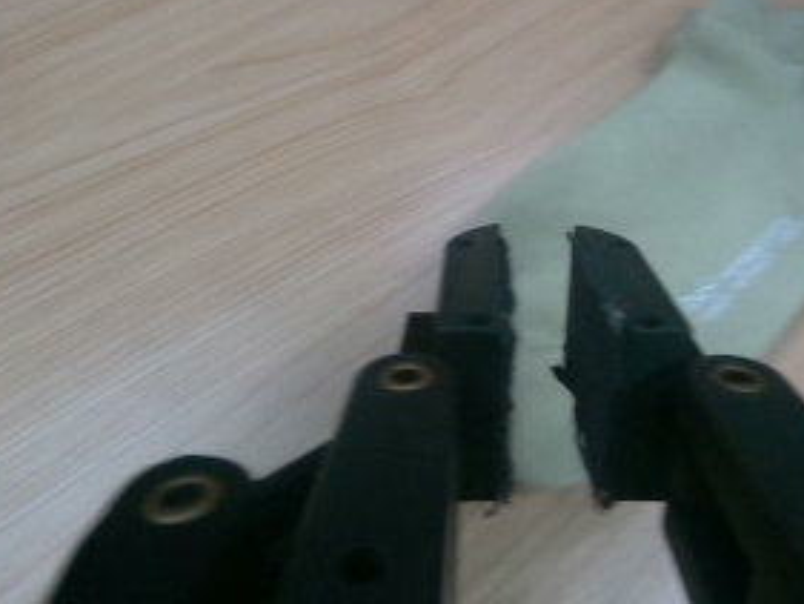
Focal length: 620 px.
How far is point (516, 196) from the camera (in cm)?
18.0
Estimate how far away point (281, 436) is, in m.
0.144
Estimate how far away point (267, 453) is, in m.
0.142
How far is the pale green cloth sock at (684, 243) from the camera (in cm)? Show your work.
Actual size ≈ 7.9 cm
Edges: (587, 136), (774, 342)
Size in the image = √((774 - 587)² + (342 - 136)²) = 278 px
Depth = focal length × actual size / size in the image = 620 × 7.9 / 278 = 17.6 cm
